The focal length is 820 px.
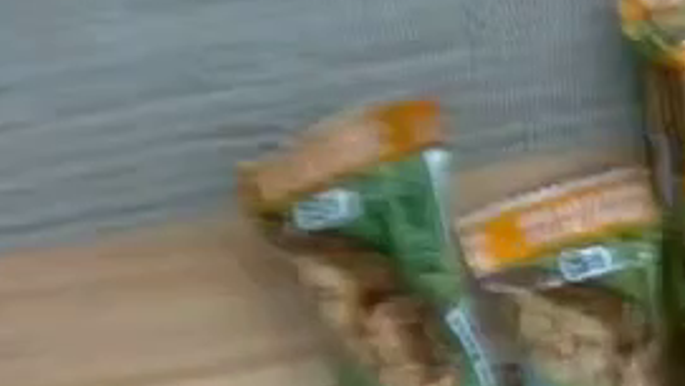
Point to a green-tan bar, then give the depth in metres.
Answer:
(405, 354), 0.165 metres

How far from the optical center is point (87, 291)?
0.176m

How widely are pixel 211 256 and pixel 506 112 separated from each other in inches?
2.76

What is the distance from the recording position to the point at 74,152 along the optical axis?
169 mm

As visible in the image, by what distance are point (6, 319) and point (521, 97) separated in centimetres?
12.0

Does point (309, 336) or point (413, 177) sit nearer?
point (413, 177)

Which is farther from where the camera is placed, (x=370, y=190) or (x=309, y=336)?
(x=309, y=336)

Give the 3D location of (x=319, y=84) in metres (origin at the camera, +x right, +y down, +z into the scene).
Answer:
(-0.005, -0.022, 0.171)

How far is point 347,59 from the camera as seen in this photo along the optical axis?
0.170m

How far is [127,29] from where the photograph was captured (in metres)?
0.165

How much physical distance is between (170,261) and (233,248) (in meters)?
0.014

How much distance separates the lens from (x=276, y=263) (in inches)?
7.03

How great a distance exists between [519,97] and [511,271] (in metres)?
0.037

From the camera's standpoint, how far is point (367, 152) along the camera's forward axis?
0.533 feet

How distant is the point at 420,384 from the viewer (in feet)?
0.545

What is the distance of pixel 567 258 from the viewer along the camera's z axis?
0.566 ft

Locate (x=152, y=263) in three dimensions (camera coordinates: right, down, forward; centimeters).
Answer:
(-4.1, 1.5, 17.6)
